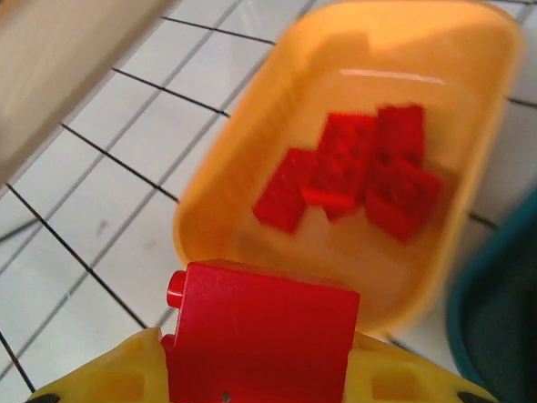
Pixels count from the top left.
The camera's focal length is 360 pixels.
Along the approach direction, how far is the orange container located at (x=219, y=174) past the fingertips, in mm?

That'd be 183 mm.

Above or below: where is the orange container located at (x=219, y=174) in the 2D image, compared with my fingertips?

The orange container located at (x=219, y=174) appears above the fingertips in the 2D image.

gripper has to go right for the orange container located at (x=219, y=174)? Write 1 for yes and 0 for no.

0

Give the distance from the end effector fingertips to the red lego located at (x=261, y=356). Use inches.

Roughly 0.9 in.

